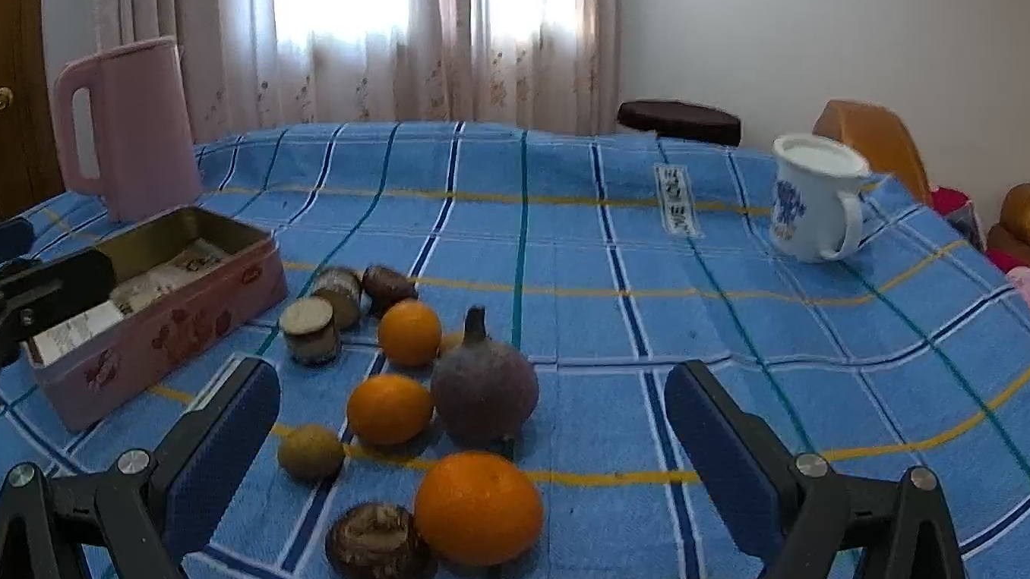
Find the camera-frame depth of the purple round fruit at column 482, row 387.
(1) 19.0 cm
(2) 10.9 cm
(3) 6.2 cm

1

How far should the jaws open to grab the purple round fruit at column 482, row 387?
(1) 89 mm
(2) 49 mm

2

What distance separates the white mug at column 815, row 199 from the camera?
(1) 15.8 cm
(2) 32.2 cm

2

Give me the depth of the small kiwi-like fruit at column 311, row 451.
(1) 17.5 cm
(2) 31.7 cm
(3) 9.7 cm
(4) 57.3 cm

1

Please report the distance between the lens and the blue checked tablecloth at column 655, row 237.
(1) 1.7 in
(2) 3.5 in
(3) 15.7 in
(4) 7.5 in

3

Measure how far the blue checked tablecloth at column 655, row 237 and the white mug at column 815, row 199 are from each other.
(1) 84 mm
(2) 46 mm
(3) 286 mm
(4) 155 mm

4

